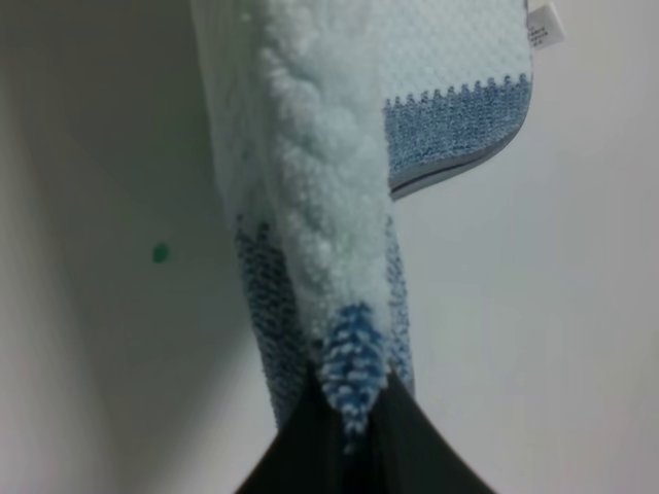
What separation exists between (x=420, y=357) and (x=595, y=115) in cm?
18.1

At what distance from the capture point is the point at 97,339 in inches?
10.05

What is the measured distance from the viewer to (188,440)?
0.926ft

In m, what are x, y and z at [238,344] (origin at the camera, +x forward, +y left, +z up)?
(0.286, 0.043, -0.044)

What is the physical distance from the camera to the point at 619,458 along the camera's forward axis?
17.98 inches

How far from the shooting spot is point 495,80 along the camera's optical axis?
29.3cm

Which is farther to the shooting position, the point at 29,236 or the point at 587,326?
the point at 587,326

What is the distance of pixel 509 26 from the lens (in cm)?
29.7

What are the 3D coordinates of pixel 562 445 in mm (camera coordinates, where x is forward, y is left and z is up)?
(420, -153, -131)

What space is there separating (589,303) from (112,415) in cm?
29.7

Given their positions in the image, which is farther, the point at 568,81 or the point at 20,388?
the point at 568,81

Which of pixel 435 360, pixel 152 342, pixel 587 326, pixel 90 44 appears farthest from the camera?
pixel 587 326

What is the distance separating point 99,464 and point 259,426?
2.84 inches

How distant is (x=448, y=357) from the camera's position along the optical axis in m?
0.353

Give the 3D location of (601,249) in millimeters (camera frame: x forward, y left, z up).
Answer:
(404, -173, -1)

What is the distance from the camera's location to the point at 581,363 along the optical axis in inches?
16.33

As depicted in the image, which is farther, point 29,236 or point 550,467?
point 550,467

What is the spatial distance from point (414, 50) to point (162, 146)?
0.116 m

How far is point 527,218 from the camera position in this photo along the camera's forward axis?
0.365 meters

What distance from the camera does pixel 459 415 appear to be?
0.366 meters

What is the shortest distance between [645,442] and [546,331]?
0.156 m

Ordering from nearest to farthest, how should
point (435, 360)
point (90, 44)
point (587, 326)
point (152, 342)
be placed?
1. point (90, 44)
2. point (152, 342)
3. point (435, 360)
4. point (587, 326)

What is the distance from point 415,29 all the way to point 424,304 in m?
0.141
